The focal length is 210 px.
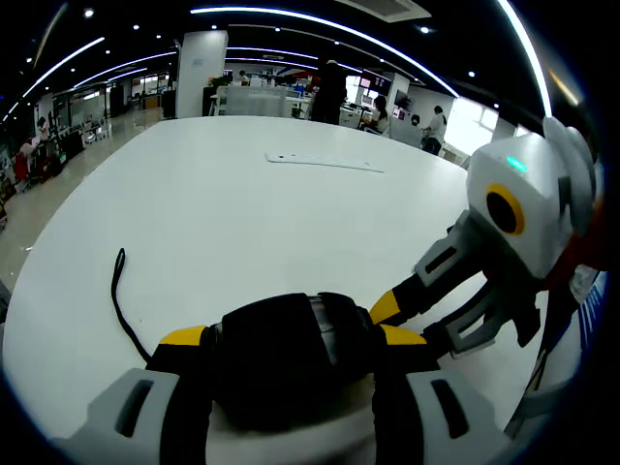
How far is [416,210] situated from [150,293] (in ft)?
1.42

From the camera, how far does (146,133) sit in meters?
0.52

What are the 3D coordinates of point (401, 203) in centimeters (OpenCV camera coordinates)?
(19.5, -6.3, 36.1)

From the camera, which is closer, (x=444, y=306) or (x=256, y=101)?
(x=444, y=306)

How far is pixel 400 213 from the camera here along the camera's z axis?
330 millimetres

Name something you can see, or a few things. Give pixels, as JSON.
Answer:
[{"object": "black strap", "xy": [114, 285]}]

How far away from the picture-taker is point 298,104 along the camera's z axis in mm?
2906

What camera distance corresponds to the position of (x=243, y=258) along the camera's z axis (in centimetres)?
19.6

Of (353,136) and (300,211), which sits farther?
(353,136)

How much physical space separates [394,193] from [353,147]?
308 millimetres

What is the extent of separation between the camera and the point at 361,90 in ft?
10.22

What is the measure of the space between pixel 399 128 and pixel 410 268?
5.233 ft

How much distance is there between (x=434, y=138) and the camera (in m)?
3.25

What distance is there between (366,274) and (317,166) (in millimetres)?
284

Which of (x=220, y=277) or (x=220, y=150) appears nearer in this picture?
(x=220, y=277)

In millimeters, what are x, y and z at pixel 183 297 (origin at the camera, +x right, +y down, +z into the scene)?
(-100, 52, 148)

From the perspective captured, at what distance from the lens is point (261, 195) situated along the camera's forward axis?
0.29m

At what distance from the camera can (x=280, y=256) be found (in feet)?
0.68
